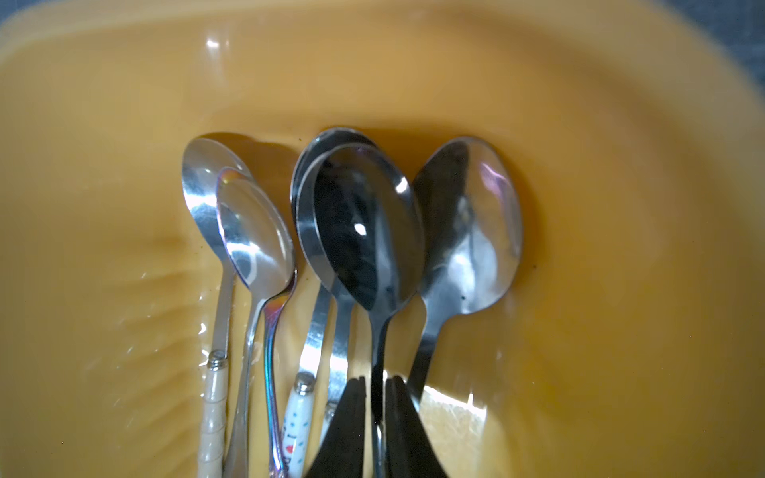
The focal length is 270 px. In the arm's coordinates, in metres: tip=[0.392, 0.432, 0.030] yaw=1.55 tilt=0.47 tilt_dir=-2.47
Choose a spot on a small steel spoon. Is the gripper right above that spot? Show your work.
Small steel spoon: pixel (359, 226)
Spot straight below the gripper: (377, 390)
Gap right in the image ≈ -0.001 m
Gap up in the image ≈ 0.055 m
Image right, in the arm's axes = (cos(yaw), sin(yaw)) = (cos(1.55), sin(1.55)) = (0.021, 1.000)
Image up, in the arm's axes = (-sin(yaw), cos(yaw)) = (-1.000, 0.021)
Move = gap right × image right + gap up × image up = -0.001 × (0.021, 1.000) + 0.055 × (-1.000, 0.021) = (-0.055, 0.000) m
New position = tip + move = (0.392, 0.432) + (-0.055, 0.000) = (0.337, 0.432) m
Length of the move = √((-0.055)² + 0.000²) = 0.055 m
Lined up (within 0.02 m)? 0.055 ≥ 0.02, so no
